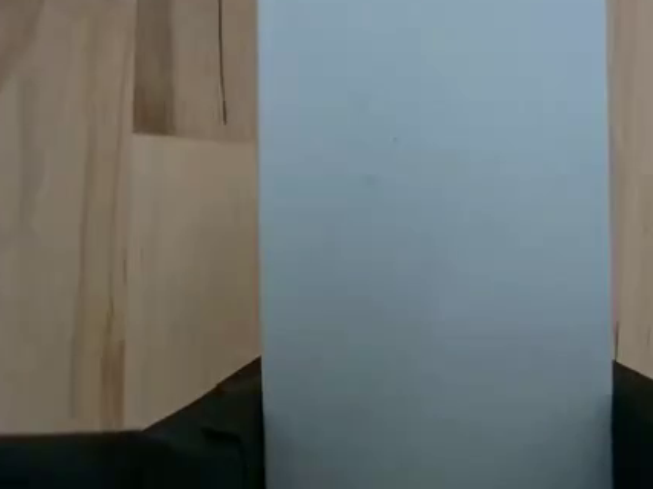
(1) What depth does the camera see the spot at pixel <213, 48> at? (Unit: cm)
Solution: 12.2 cm.
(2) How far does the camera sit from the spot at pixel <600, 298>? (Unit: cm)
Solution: 7.2 cm.
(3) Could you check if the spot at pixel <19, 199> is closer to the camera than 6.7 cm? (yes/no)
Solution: No.
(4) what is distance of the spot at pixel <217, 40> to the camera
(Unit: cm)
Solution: 12.2 cm.
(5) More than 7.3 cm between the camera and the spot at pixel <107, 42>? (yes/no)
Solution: Yes.
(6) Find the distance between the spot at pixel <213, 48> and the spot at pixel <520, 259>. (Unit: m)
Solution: 0.089 m.
